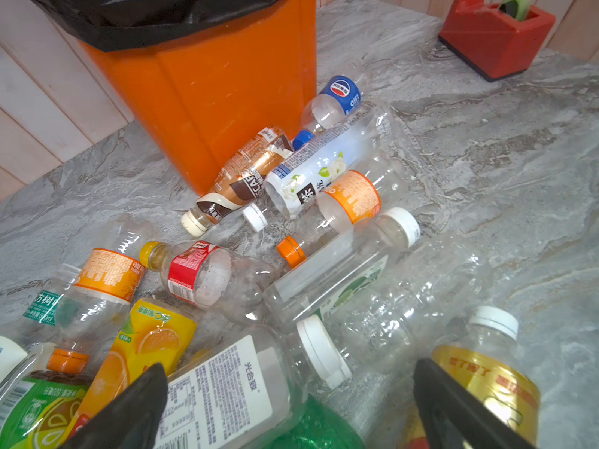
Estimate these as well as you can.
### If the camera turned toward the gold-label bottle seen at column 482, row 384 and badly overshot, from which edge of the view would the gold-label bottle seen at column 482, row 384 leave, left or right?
left

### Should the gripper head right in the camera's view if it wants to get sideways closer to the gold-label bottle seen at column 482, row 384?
yes

